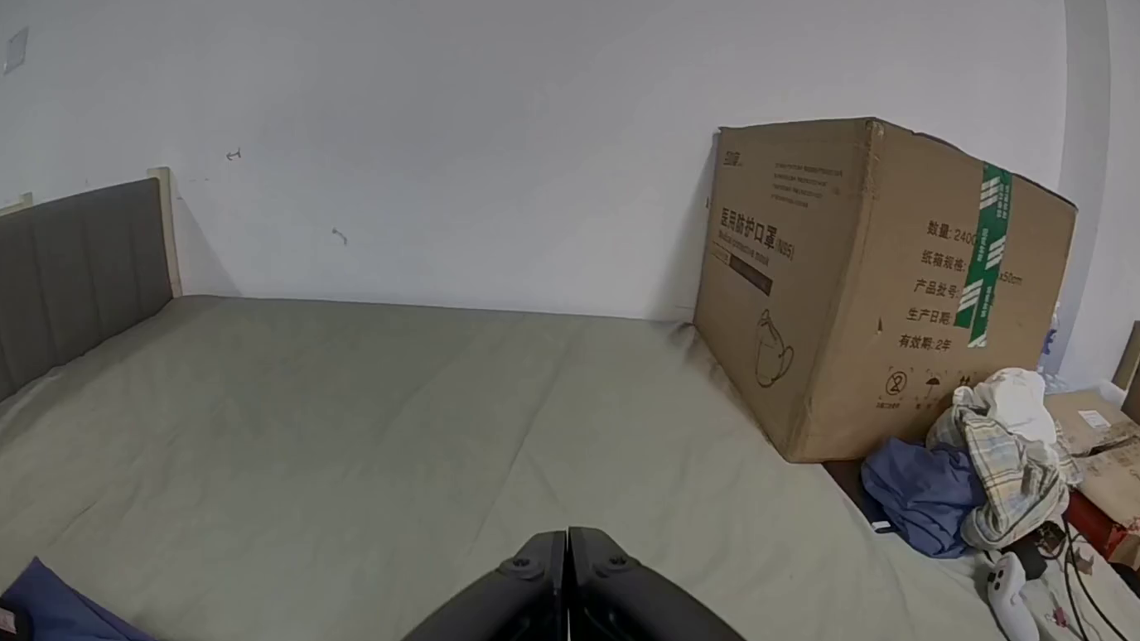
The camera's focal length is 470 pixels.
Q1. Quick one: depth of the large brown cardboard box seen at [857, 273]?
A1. 54.0 cm.

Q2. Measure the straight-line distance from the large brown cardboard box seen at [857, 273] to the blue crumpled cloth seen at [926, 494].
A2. 31.0 cm.

